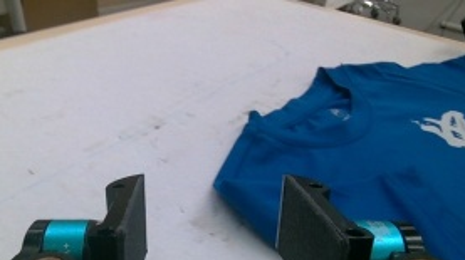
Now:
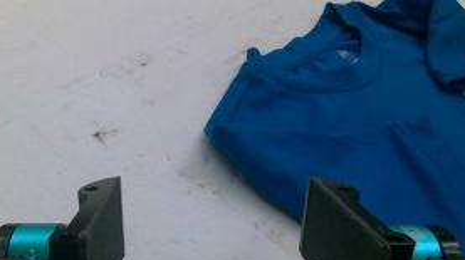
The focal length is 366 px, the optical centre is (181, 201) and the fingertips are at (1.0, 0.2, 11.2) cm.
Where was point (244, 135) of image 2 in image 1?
[248, 188]
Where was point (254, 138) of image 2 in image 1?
[257, 191]
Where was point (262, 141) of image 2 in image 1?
[265, 193]
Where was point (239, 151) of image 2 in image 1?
[244, 203]
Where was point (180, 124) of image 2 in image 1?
[191, 180]
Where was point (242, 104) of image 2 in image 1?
[245, 160]
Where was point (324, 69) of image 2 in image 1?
[318, 126]
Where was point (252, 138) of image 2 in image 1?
[256, 191]
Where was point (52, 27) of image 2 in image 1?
[77, 97]
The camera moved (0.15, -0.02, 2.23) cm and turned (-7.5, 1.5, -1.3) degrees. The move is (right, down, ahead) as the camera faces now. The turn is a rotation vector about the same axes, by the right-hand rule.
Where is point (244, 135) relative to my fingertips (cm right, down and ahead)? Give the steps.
Match in image 1: (248, 188)
Lens distortion: small
Corrected for the turn = (248, 188) rotated by (7.5, -1.5, 1.3) degrees = (240, 141)
Shift in y = 141 - 135 = 6 px, too small to triangulate
Depth by eye ~ 16.8 cm
Right of the camera = (x - centre x) * depth / focal length = (244 - 181) * 16.8 / 366 = 2.9 cm
Down from the camera = (y - centre y) * depth / focal length = (135 - 201) * 16.8 / 366 = -3.0 cm
Offset = (right, down, depth) - fingertips = (2.9, -3.0, 16.8) - (1.0, 0.2, 11.2) = (1.9, -3.2, 5.6) cm
Between the fingers? no
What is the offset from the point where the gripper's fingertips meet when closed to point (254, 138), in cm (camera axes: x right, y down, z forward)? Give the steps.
Match in image 1: (257, 191)
Lens distortion: small
Corrected for the turn = (257, 191) rotated by (7.5, -1.5, 1.3) degrees = (249, 144)
Shift in y = 144 - 138 = 6 px, too small to triangulate
Depth by eye ~ 16.9 cm
Right of the camera = (x - centre x) * depth / focal length = (254 - 181) * 16.9 / 366 = 3.4 cm
Down from the camera = (y - centre y) * depth / focal length = (138 - 201) * 16.9 / 366 = -2.9 cm
Offset = (right, down, depth) - fingertips = (3.4, -2.9, 16.9) - (1.0, 0.2, 11.2) = (2.4, -3.1, 5.7) cm
Between the fingers? no
